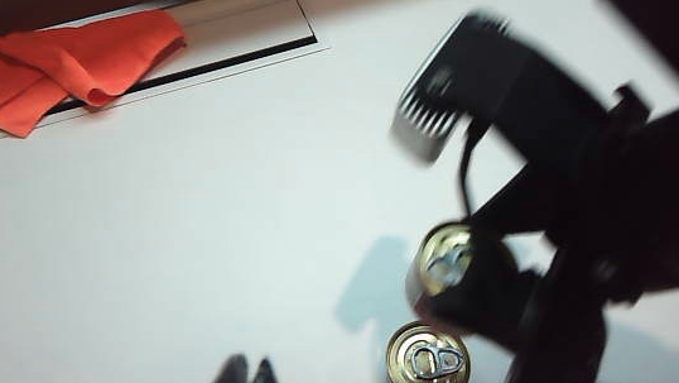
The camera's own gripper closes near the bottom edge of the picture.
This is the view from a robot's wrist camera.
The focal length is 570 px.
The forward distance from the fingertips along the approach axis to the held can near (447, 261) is 17.1 centimeters.
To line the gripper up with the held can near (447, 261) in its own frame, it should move 8.1 centimeters to the right and 11.6 centimeters down.
